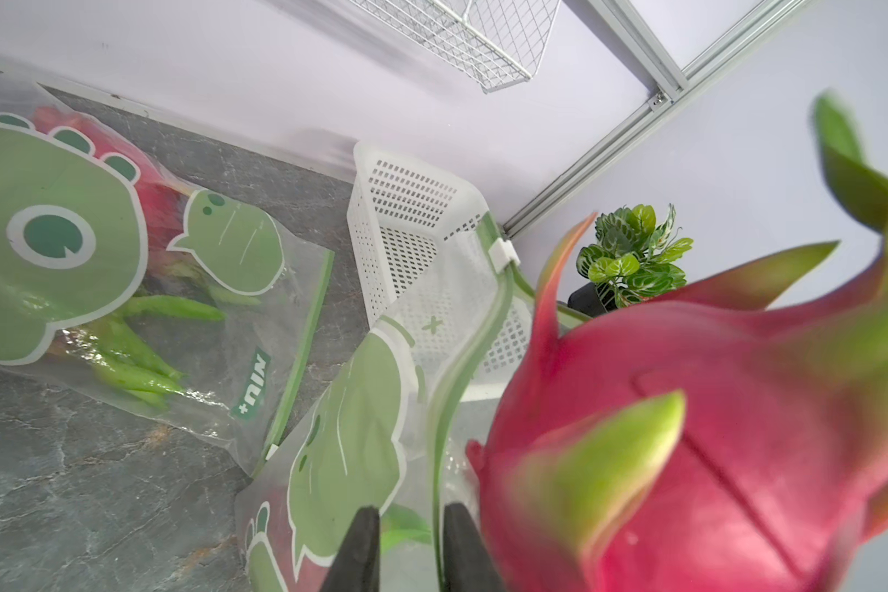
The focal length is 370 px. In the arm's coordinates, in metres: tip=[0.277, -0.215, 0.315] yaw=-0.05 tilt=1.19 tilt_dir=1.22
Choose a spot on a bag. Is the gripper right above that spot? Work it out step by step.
Bag: at (66, 268)
Going straight down, the gripper lands at: (405, 525)
Gap right in the picture ≈ -0.143 m
Gap up in the picture ≈ 0.163 m
Picture right, in the arm's axes = (cos(yaw), sin(yaw)) = (cos(-0.05), sin(-0.05)) = (0.999, -0.050)
Picture up, in the arm's axes = (-sin(yaw), cos(yaw)) = (0.050, 0.999)
Move = gap right × picture right + gap up × picture up = -0.143 × (0.999, -0.050) + 0.163 × (0.050, 0.999) = (-0.135, 0.170) m
New position = tip + move = (0.277, -0.215) + (-0.135, 0.170) = (0.142, -0.045) m
Distance to move = √((-0.135)² + 0.170²) = 0.217 m
Lined up (within 0.02 m)? 0.217 ≥ 0.02, so no
